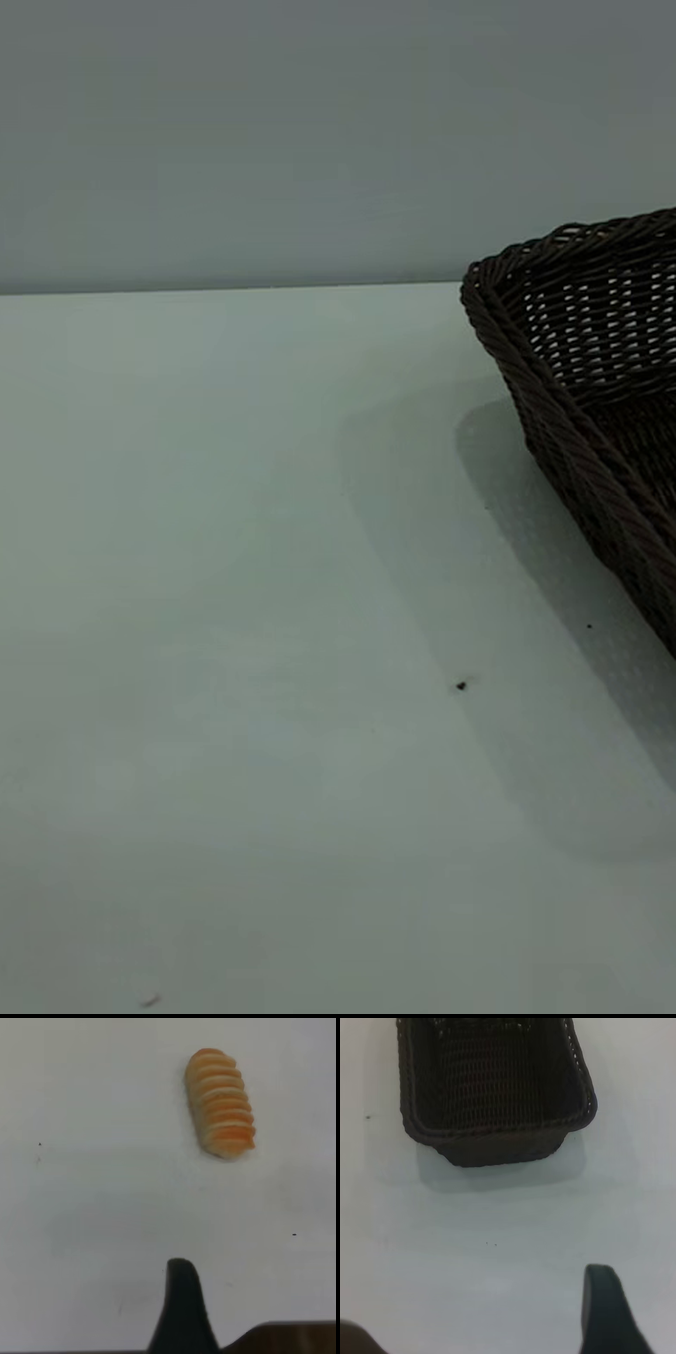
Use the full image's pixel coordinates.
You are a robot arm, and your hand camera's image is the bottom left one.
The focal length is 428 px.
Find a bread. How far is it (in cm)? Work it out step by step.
Position in the image: (220, 1102)
Opposite edges: (190, 1111), (247, 1095)
Span in pixels = √((247 − 190)² + (1111 − 1095)²) = 59 px
Physical span ≈ 6.6 cm
Depth = focal length × physical span / span in pixels = 428 × 6.6 / 59 = 47.9 cm
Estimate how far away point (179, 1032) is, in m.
0.587
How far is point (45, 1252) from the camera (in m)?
0.434
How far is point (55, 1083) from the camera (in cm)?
54.0
